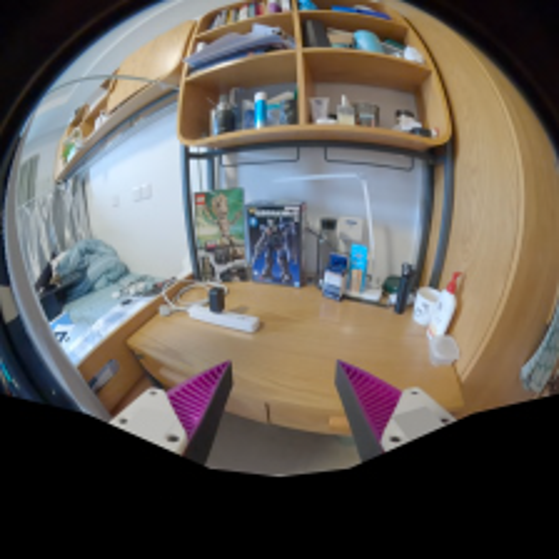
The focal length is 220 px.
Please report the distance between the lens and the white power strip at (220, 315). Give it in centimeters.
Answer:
About 60.5 cm from the camera.
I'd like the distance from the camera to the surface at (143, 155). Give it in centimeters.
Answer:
I'd say 93.3 cm.
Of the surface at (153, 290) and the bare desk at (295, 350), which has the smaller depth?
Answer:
Going with the bare desk at (295, 350).
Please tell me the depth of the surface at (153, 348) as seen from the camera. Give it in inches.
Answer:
About 19.8 in.
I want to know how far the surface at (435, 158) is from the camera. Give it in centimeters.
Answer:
Maybe 48.2 cm.
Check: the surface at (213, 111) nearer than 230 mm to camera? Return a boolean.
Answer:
false
